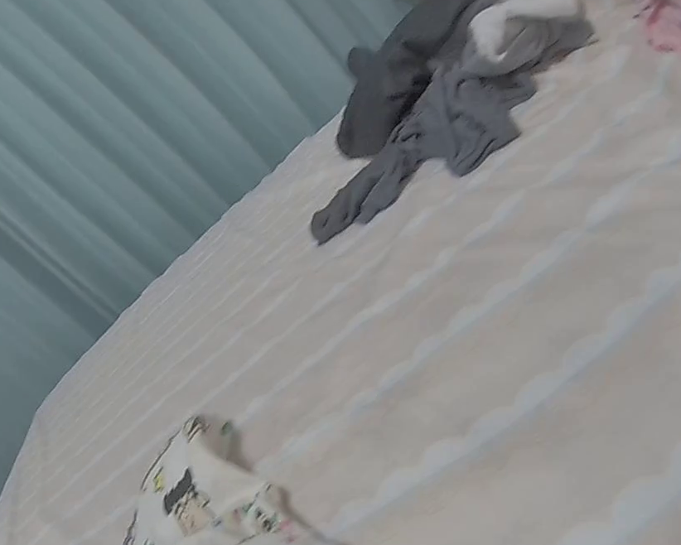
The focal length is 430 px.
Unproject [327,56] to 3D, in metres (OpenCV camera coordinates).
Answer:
(-0.026, -0.740, 1.455)

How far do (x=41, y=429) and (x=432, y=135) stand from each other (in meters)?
1.106

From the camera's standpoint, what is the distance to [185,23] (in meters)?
1.269

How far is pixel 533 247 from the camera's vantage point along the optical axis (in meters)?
0.287

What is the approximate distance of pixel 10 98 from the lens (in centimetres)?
114.0

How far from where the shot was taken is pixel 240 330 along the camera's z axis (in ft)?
1.625

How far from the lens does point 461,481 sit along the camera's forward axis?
7.33 inches

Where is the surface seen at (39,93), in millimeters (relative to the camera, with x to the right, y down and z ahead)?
(-925, -636, 1171)

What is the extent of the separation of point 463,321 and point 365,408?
0.084m

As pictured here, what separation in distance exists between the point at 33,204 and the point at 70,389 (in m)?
0.697

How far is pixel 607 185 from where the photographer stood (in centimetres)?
28.4

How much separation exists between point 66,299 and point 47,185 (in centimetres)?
41.0

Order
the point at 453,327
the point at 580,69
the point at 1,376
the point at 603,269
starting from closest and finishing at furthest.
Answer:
the point at 603,269 < the point at 453,327 < the point at 580,69 < the point at 1,376

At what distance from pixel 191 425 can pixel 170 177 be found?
49.38 inches

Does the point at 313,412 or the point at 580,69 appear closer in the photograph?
the point at 313,412

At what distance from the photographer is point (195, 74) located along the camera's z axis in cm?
132.4

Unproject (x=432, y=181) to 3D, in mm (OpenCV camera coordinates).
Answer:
(97, -97, 466)

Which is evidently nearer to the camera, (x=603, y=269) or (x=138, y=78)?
(x=603, y=269)

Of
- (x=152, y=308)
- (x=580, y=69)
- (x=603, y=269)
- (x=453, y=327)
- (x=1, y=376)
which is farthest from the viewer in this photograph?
(x=1, y=376)

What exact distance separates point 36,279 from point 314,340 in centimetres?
140.4

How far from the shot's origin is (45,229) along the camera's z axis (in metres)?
1.277

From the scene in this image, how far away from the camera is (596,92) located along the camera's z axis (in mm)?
391

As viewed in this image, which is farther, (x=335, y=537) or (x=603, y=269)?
(x=603, y=269)
